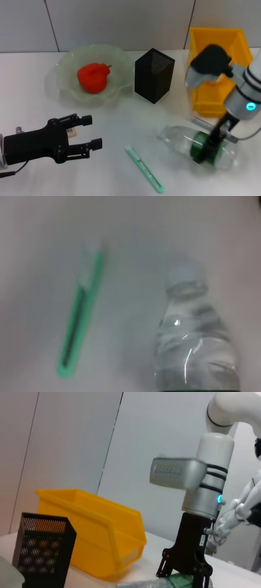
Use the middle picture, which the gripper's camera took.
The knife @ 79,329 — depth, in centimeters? Approximately 23.2 cm.
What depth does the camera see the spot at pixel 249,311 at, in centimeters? Approximately 21.1 cm.
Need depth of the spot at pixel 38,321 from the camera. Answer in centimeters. Approximately 24.0 cm.
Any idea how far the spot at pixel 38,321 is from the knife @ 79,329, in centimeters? Approximately 4.3 cm.
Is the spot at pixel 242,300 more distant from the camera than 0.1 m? Yep.
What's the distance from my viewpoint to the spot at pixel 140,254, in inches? Approximately 9.1 in.
